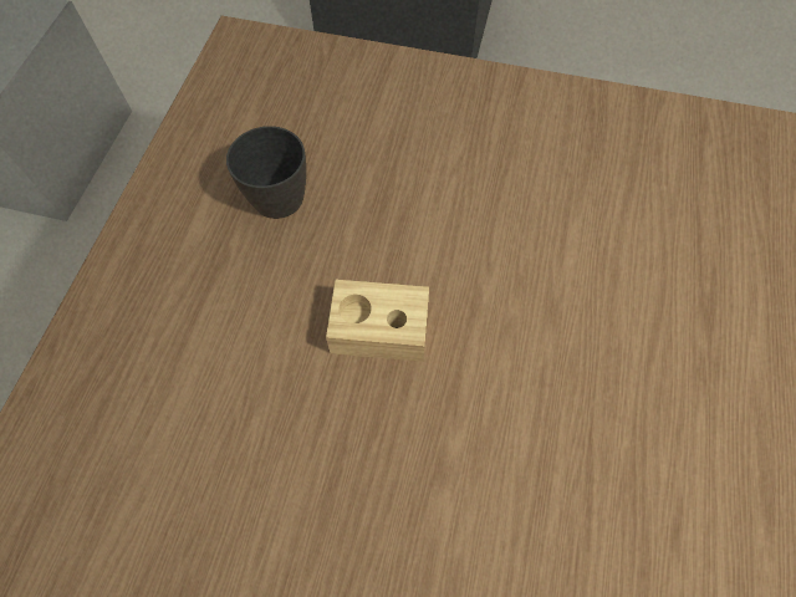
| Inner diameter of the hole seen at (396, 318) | 2.1cm |
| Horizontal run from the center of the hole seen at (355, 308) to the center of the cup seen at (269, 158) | 19.9cm |
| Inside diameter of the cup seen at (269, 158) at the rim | 8.2cm |
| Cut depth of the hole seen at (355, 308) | 2.0cm |
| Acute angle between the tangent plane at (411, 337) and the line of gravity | 89 deg |
